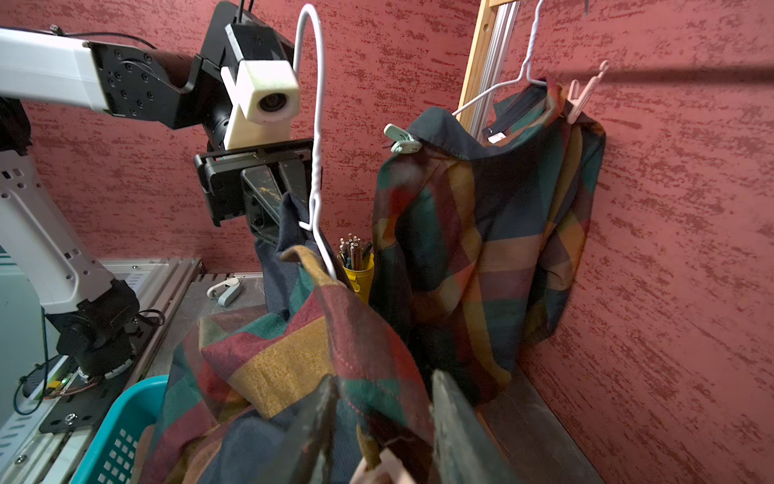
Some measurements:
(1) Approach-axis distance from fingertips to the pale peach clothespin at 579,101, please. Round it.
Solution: 0.35 m.
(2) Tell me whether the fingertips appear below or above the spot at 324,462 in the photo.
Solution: Above.
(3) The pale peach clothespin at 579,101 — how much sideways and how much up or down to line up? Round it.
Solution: 0.27 m right, 0.08 m up.
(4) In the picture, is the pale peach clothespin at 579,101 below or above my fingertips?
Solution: Above.
